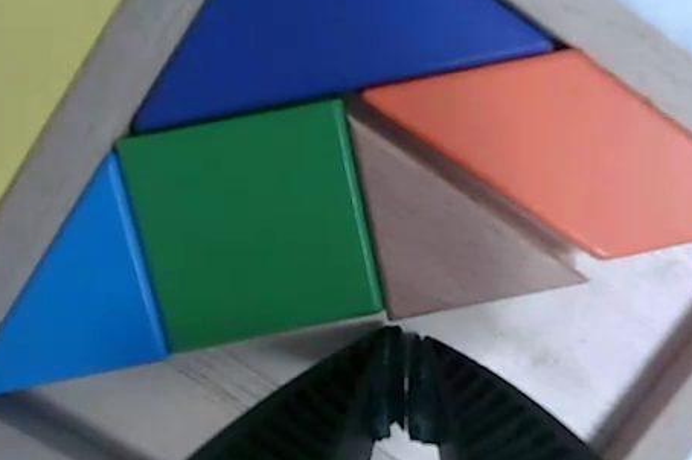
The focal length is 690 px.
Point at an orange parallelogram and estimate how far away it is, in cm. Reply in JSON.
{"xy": [572, 151], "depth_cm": 11.3}
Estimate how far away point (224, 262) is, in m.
0.112
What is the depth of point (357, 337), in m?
0.124
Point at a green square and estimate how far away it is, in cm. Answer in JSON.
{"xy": [244, 221], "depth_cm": 11.1}
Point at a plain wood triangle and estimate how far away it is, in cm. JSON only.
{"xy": [444, 244], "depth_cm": 11.3}
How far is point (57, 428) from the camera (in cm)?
12.1
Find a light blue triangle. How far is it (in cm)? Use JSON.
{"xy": [70, 314], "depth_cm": 11.1}
